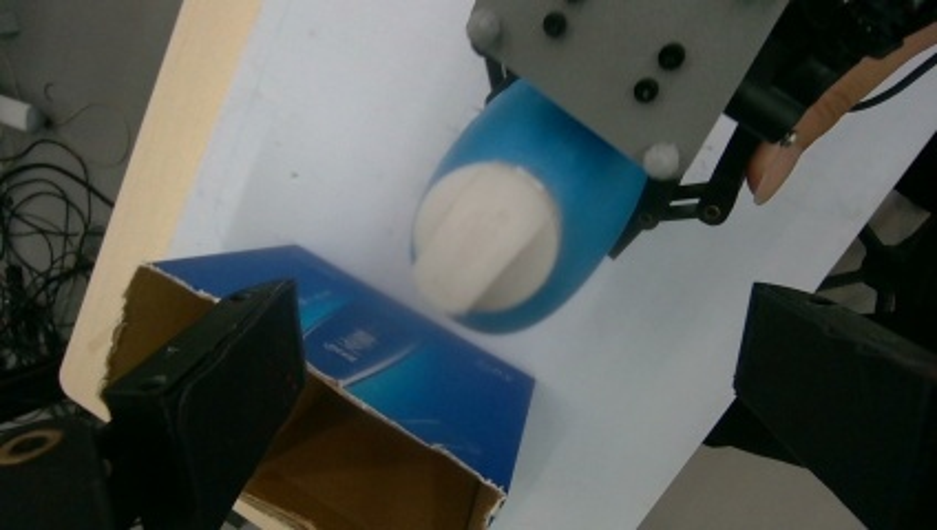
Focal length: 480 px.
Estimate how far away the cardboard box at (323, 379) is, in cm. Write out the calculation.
Physical size ≈ 17.4 cm
Opposite edges: (254, 504), (372, 292)
Size in pixels = √((372 − 254)² + (504 − 292)²) = 243 px
Distance from the camera = focal length × physical size / size in pixels = 480 × 17.4 / 243 = 34.4 cm
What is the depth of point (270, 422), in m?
0.08
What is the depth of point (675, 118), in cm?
10.0
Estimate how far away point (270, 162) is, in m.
0.43
